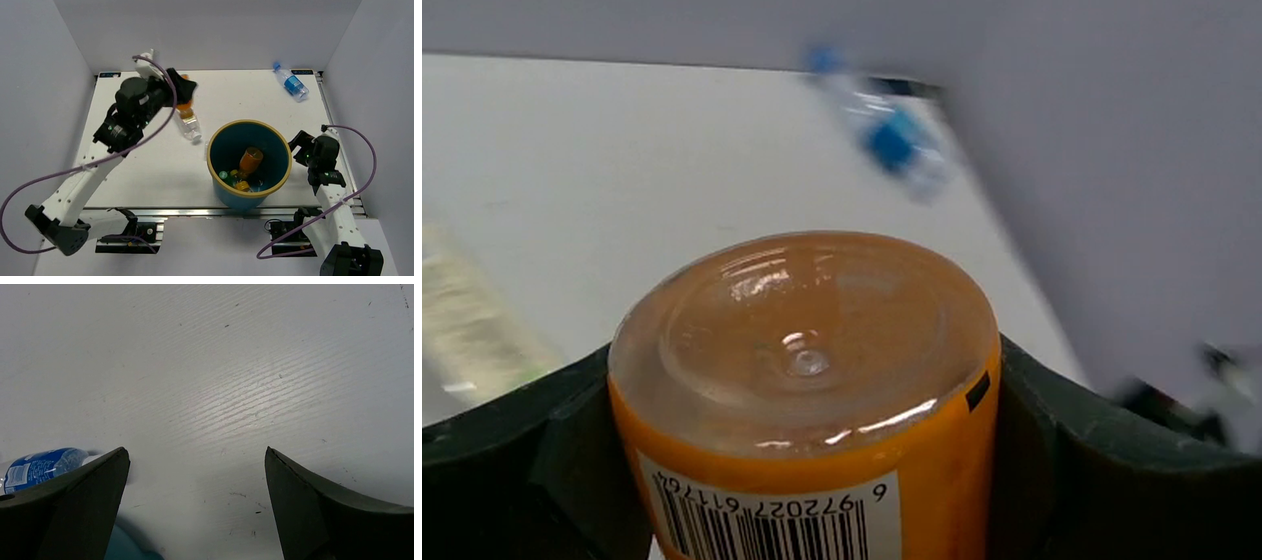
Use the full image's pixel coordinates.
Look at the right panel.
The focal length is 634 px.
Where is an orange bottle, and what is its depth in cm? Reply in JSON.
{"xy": [807, 414], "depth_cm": 8.7}
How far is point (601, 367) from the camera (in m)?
0.11
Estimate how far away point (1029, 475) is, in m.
0.09
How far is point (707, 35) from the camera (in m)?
0.69
